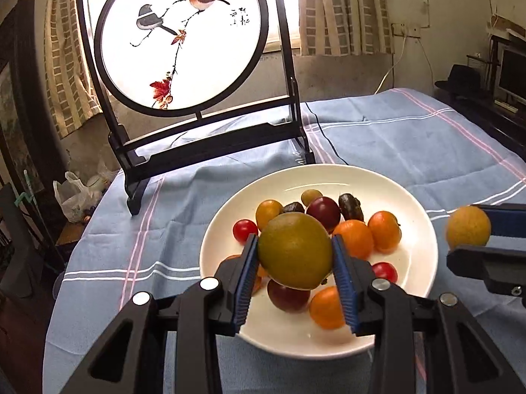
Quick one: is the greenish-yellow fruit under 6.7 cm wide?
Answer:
Yes.
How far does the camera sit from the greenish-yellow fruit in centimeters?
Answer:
10.0 cm.
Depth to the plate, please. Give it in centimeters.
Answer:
23.1 cm.
